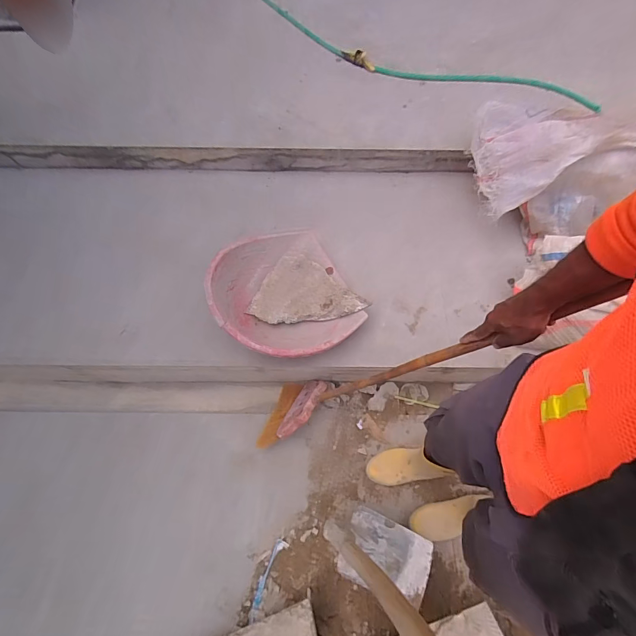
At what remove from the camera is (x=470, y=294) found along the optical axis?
1.16m

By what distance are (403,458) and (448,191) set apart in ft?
3.22

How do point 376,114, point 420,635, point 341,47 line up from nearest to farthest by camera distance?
point 420,635 → point 376,114 → point 341,47

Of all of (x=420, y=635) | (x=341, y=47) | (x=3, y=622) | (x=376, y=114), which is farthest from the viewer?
(x=341, y=47)

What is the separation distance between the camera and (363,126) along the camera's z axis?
1326 mm

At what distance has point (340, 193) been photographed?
4.367 ft

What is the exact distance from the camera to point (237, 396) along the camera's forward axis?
4.074ft

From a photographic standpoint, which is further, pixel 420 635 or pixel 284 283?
pixel 284 283

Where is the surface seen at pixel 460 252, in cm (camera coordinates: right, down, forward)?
(51.2, -23.7, 125.0)

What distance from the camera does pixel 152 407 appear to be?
1235 mm

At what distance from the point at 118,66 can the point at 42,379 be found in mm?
1229

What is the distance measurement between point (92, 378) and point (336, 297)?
3.122ft

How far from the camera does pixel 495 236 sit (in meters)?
1.25

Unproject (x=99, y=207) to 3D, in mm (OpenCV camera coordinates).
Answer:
(-786, -398, 1248)

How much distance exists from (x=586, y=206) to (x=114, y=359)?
153.9 cm

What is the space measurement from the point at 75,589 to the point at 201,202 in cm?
131.5

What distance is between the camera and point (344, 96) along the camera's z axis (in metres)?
1.38

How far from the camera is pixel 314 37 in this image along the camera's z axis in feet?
5.29

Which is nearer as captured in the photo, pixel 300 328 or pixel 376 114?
pixel 300 328

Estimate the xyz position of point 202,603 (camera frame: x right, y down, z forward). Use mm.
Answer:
(-342, 842, 1023)

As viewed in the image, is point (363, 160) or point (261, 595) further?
point (363, 160)

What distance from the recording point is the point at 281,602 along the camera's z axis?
949 millimetres

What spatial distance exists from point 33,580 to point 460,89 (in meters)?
2.21
